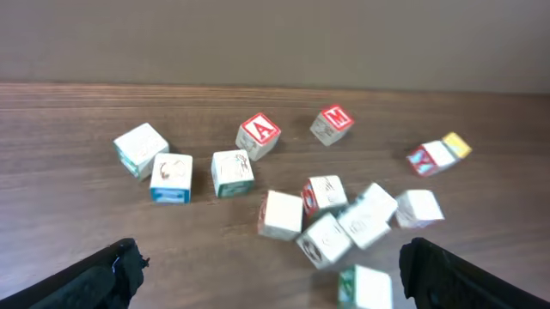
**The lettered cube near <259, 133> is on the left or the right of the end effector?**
left

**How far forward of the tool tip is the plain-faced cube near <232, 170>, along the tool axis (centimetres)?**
approximately 13.9 cm

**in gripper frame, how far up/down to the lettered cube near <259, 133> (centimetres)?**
down 2.7 cm

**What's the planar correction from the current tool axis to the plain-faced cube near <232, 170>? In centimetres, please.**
left 3.7 cm, down 4.5 cm

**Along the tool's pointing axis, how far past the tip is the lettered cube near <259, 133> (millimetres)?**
approximately 180 mm

